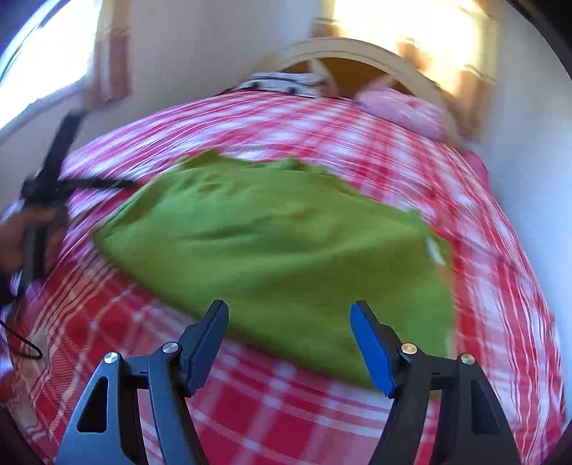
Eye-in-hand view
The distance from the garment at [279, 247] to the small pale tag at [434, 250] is 18.8cm.
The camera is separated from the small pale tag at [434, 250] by 22.4cm.
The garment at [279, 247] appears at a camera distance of 20.4cm.
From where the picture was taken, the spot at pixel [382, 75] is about 109.5cm away.
